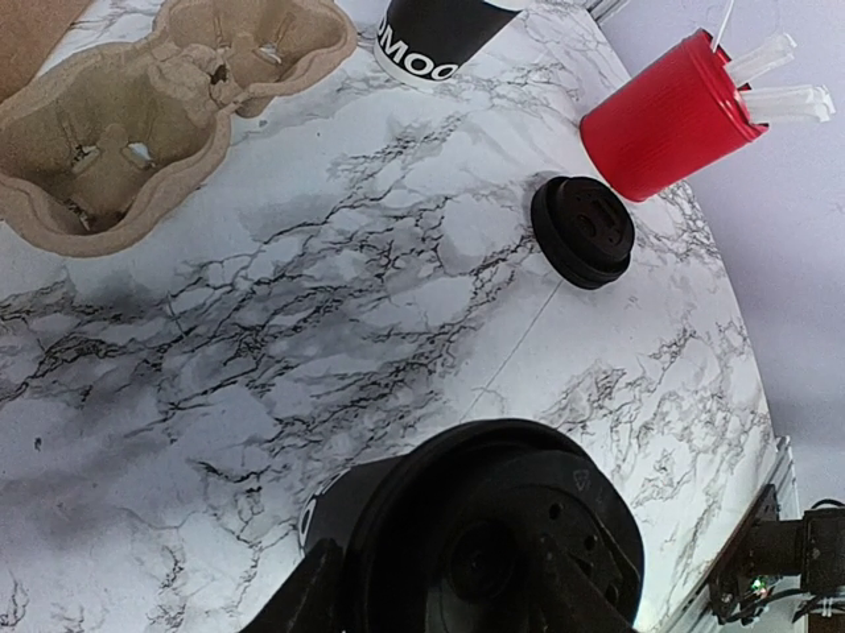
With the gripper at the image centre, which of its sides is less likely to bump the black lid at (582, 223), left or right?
left

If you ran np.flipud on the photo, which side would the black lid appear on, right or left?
right

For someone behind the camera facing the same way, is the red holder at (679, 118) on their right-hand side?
yes

